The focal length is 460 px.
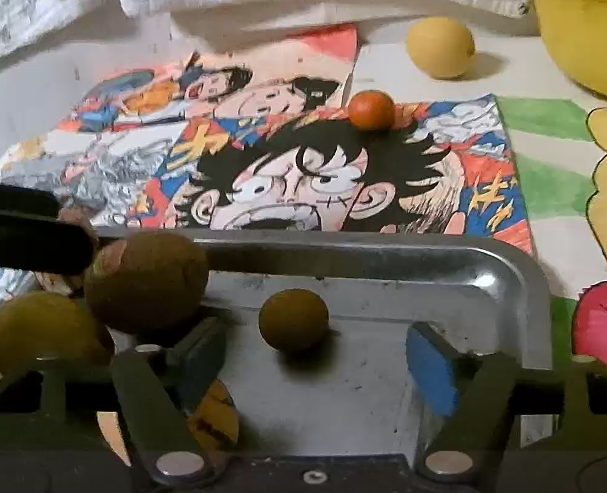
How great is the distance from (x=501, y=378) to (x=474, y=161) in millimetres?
214

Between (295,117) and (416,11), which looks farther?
(416,11)

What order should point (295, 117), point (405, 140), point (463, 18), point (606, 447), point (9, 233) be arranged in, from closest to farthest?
point (606, 447) → point (9, 233) → point (405, 140) → point (295, 117) → point (463, 18)

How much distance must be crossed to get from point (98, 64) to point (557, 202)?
0.591 meters

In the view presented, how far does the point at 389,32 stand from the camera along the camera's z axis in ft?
1.467

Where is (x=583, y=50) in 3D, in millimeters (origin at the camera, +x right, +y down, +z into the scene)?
(204, -140, 266)

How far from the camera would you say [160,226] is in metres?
0.303

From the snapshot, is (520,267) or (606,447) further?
(520,267)

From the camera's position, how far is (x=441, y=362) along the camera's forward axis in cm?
10.0

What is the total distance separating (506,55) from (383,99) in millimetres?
170

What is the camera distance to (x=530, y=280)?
17.3 centimetres

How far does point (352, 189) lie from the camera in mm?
280

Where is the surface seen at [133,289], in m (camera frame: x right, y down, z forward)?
(-0.075, 0.020, 0.193)

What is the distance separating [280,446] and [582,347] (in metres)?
0.127

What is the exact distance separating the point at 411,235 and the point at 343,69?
0.890 ft

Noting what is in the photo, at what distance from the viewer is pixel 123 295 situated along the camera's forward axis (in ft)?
0.632

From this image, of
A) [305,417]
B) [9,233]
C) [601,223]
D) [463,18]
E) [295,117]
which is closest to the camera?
[9,233]

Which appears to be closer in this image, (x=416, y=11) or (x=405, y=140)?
(x=405, y=140)

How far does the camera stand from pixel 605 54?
0.821 ft

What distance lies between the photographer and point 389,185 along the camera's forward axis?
10.98 inches

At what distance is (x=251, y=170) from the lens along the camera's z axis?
1.073 ft

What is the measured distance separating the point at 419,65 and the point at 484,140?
12.5cm

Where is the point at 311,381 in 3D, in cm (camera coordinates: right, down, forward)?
(0.3, 5.6, 18.6)
